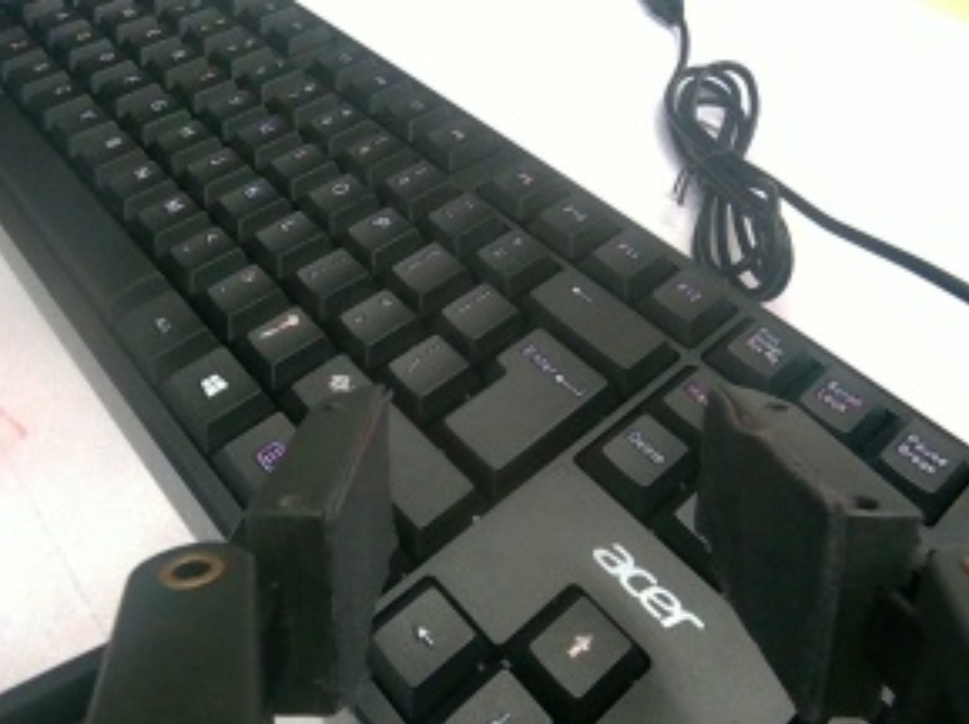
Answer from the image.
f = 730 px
Determine if the Shift key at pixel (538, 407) sits right or left of the keyboard at pixel (293, 236) in the picture.
Right.
Is the space bar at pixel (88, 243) sitting left or right of the Shift key in the photo?
Left.
Suppose the fingers open to 0.8 cm. Is the Shift key too wide to slip between them? (Y/N)
Y.
To get the Shift key to the space bar, which way does it have to go in the frame: down or up?
Up.
